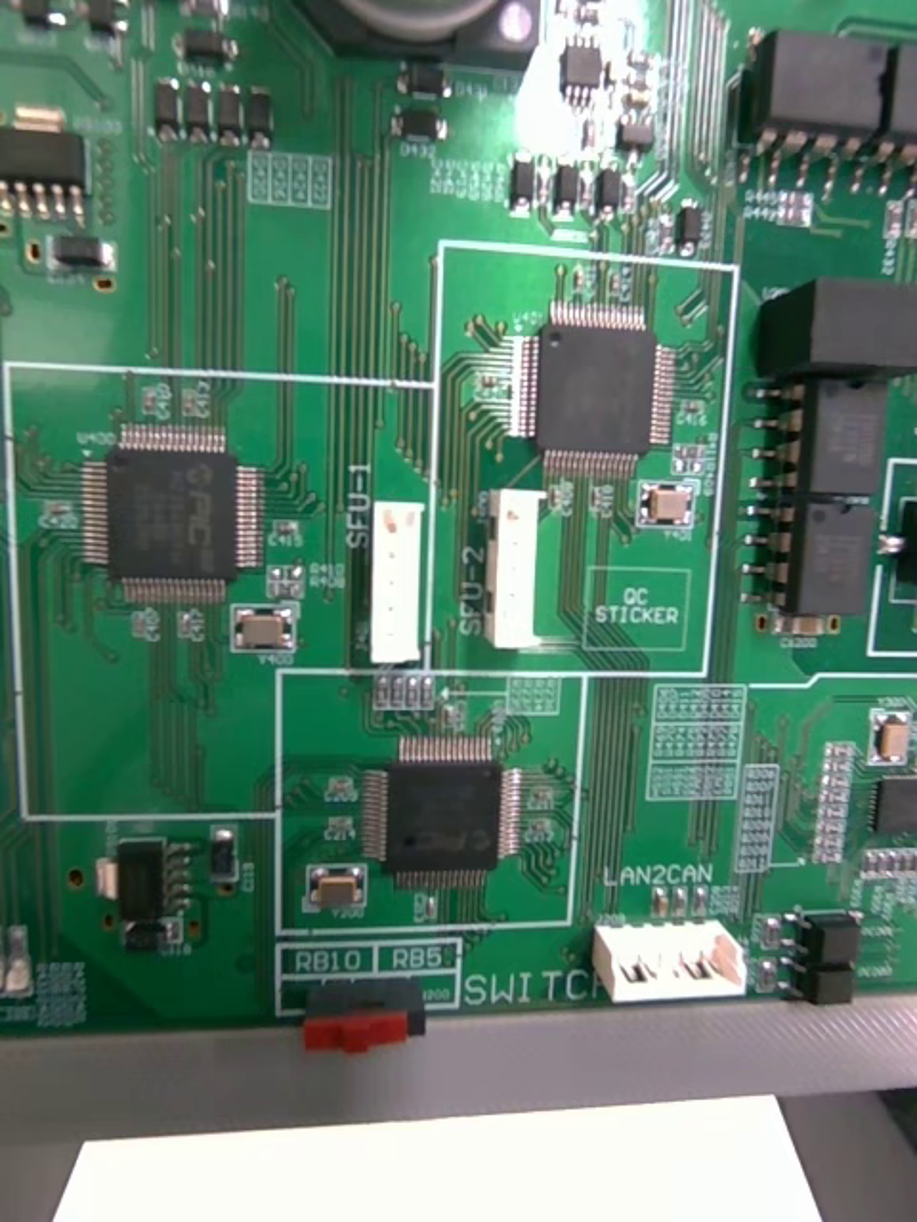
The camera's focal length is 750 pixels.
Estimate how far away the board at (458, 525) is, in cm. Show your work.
Physical span ≈ 8.1 cm
Edges: (458, 46), (458, 1012)
Apparent span = 1012 - 46 = 966 px
Depth = focal length · physical span / apparent span = 750 · 8.1 / 966 = 6.3 cm
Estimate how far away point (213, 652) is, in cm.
6.1
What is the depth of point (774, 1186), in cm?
24.0
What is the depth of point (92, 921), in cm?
6.3
